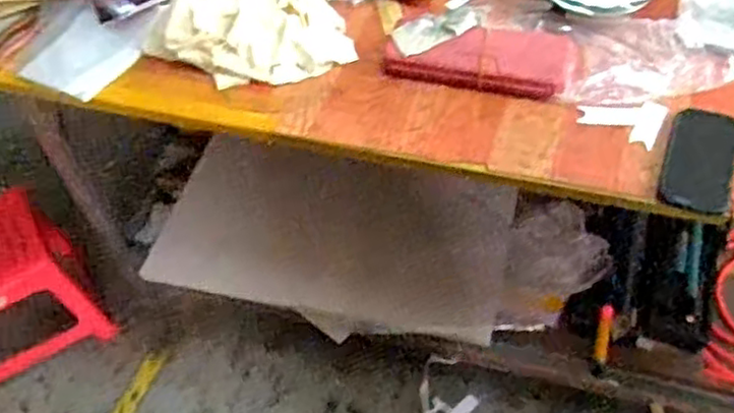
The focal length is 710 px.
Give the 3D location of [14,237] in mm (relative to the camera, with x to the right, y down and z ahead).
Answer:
(-666, 59, 1384)

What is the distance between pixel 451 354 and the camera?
140.4cm

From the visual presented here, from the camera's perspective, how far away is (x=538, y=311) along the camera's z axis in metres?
1.258

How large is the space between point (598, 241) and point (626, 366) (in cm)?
24.4

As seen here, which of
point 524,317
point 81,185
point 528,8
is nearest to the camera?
point 528,8

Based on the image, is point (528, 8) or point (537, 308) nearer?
point (528, 8)

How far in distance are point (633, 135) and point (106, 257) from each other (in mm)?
1065

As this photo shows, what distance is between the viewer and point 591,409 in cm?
132.6

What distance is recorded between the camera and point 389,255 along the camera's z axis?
131.0 centimetres

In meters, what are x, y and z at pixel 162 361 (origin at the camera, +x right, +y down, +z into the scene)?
(-0.420, 0.320, 1.479)

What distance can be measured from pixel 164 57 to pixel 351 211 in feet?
1.484

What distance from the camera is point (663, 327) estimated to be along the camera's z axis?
52.99 inches

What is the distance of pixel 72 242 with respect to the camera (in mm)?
1437

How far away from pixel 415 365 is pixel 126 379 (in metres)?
0.602

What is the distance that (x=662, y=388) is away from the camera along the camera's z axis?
1.249m

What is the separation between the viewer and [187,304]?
1507 mm

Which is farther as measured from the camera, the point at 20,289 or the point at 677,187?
the point at 20,289

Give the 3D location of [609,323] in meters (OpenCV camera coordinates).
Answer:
(0.433, 0.209, 1.237)

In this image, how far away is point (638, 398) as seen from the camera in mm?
1283

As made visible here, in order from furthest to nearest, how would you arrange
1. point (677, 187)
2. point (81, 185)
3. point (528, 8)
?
point (81, 185) > point (528, 8) > point (677, 187)

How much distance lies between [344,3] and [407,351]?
0.710 m

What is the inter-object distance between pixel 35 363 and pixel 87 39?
0.720m

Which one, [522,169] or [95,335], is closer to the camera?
[522,169]
